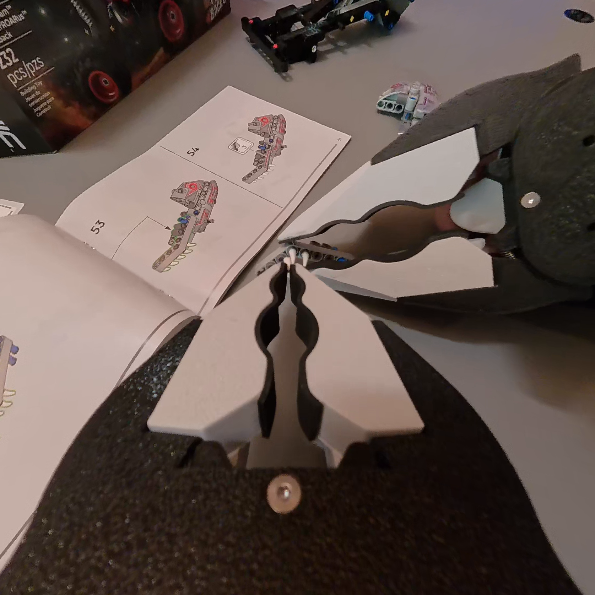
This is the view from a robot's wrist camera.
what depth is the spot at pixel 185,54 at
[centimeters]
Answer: 28.0
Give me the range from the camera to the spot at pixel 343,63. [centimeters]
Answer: 29.2
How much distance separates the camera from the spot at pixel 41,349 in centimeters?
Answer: 12.9
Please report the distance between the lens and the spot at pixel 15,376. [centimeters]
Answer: 12.7
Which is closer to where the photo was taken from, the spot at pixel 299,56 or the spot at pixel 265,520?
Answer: spot at pixel 265,520
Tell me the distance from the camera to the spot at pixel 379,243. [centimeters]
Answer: 20.0
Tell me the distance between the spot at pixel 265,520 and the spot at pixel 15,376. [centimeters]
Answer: 14.9
